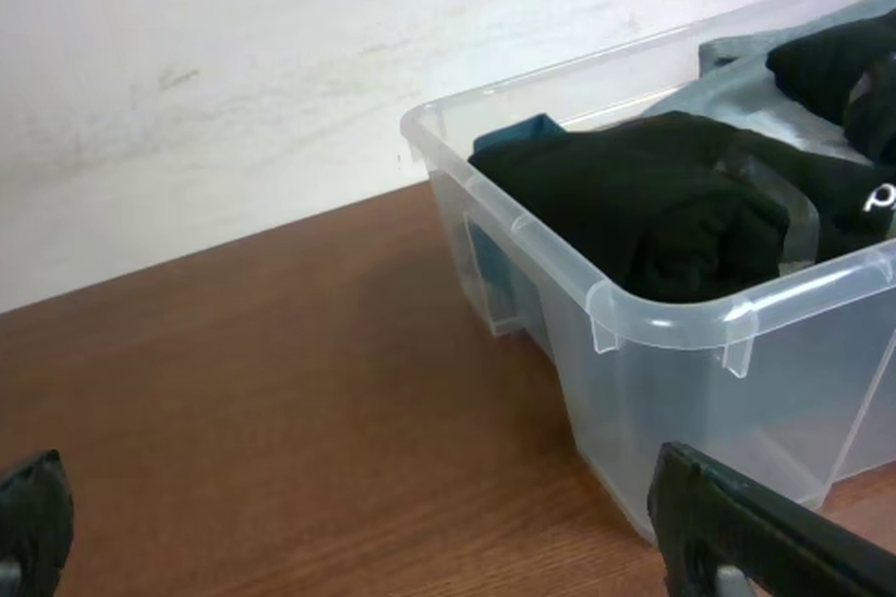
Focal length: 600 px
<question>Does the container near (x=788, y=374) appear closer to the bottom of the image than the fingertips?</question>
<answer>No.</answer>
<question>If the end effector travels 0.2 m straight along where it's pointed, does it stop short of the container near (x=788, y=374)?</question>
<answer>no</answer>
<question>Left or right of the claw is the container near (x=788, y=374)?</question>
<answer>I'm going with right.</answer>
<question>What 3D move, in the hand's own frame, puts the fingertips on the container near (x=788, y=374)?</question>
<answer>Shift 0.141 m right, 0.046 m down and 0.090 m forward.</answer>
